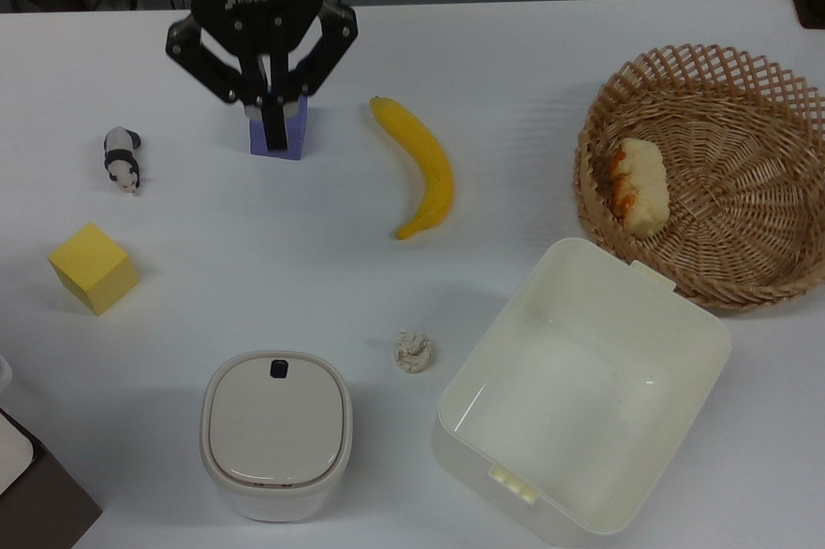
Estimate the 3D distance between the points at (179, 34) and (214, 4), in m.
0.035
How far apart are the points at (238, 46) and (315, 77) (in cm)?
5.6
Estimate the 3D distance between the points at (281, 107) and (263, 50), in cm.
4.7
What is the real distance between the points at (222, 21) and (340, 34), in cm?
7.5
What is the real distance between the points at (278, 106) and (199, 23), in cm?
7.7
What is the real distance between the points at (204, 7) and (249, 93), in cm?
6.5
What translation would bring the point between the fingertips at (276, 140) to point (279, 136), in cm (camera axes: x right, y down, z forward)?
0.3, 0.0, -1.6
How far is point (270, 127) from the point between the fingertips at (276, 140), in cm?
2.2
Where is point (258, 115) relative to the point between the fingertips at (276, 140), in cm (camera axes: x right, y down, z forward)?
-1.1, -1.3, -2.4
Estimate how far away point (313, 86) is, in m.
0.564
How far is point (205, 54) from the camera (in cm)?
55.4
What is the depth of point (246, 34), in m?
0.526
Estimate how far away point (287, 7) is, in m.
0.524
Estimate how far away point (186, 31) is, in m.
0.540
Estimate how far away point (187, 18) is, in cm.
53.6
